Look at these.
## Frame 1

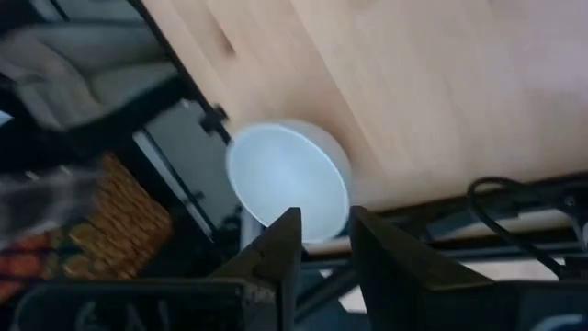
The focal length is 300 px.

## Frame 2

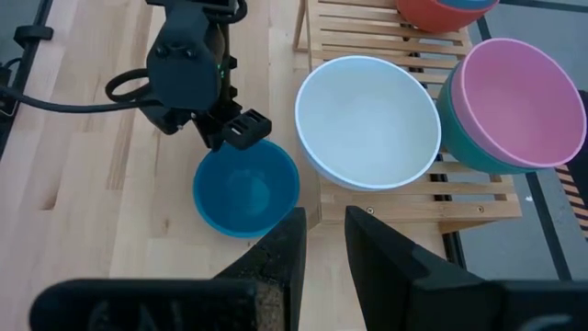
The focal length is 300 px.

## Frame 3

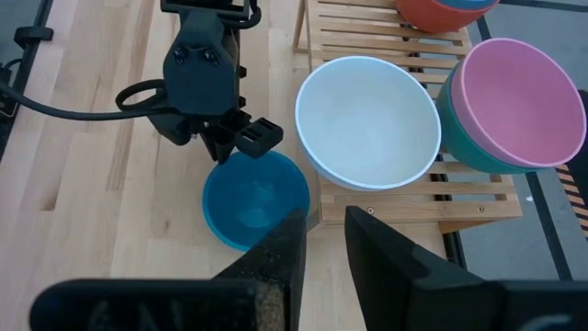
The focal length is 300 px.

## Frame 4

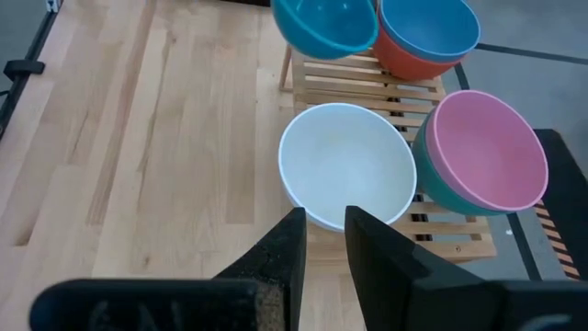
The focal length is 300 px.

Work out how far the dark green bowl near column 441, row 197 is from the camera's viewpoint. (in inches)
~13.2 in
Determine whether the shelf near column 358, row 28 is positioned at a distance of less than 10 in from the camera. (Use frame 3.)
nope
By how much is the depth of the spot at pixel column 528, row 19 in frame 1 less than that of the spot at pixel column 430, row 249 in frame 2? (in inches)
11.6 in
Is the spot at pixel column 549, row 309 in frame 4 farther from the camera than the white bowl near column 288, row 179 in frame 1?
nope
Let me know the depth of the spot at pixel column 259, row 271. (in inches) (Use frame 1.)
~2.4 in
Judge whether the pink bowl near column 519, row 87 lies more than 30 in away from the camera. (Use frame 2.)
nope
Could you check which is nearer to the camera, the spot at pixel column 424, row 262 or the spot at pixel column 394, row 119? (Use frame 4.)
the spot at pixel column 424, row 262
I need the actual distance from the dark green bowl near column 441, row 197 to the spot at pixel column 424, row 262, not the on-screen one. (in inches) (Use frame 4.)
~11.9 in
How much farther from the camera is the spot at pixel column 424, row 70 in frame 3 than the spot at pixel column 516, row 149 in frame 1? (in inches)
7.4 in
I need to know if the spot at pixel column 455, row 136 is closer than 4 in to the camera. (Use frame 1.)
nope
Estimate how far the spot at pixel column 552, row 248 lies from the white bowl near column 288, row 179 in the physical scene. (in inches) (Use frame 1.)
~10.3 in
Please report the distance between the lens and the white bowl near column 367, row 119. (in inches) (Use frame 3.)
~13.7 in
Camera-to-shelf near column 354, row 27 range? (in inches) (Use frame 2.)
~17.2 in
